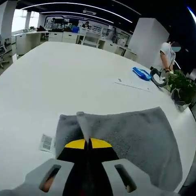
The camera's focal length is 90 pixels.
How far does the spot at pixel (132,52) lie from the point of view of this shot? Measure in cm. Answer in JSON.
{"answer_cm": 264.0}
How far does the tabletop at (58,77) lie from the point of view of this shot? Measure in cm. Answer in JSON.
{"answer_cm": 23.9}
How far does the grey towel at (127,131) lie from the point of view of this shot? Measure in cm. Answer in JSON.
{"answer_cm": 17.0}
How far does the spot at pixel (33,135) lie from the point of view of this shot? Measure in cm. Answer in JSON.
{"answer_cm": 10.8}
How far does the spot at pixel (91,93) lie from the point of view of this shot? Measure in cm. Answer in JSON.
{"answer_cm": 23.4}
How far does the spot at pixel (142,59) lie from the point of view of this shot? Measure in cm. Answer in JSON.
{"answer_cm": 253.3}
